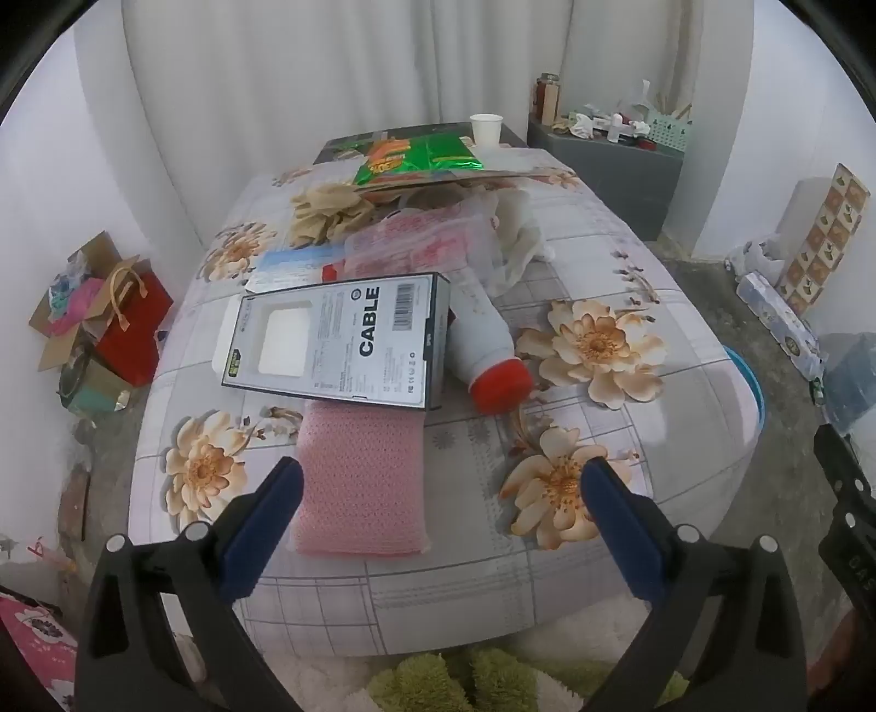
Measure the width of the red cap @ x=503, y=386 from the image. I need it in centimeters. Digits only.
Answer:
3.9
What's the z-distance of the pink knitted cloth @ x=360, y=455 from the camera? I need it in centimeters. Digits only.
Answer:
19.2
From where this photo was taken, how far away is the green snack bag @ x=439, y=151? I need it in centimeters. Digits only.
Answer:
36.3
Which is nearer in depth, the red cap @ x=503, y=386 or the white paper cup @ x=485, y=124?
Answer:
red cap
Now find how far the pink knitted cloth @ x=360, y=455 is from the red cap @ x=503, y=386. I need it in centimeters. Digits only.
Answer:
9.5
